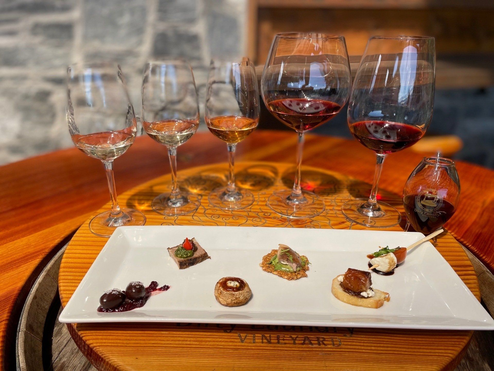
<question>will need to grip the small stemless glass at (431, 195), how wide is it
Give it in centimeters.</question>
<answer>6.3 cm</answer>
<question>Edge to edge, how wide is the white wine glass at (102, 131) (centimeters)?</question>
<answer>7.9 cm</answer>
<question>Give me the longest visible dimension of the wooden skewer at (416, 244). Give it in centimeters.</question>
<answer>9.4 cm</answer>
